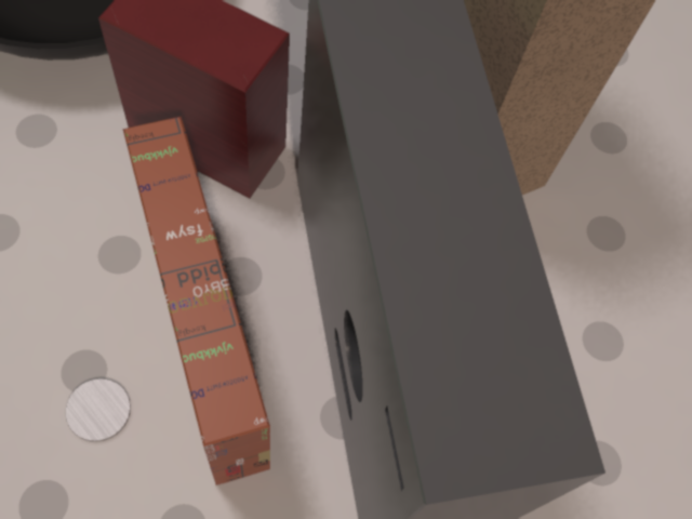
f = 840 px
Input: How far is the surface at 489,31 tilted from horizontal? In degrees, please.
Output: ~90°
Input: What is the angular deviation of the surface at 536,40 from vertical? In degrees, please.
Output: ~0°
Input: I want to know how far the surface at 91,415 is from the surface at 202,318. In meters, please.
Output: ~0.089 m
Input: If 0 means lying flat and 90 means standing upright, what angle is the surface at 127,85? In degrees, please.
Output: ~90°
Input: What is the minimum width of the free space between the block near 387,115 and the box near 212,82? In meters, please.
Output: ~0.014 m
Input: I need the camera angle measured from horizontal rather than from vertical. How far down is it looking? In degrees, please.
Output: ~65°
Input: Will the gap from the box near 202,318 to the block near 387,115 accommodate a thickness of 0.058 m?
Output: No
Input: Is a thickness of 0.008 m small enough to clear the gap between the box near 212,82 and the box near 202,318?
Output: Yes
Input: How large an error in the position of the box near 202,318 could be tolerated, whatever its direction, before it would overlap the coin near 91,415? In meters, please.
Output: ~0.025 m
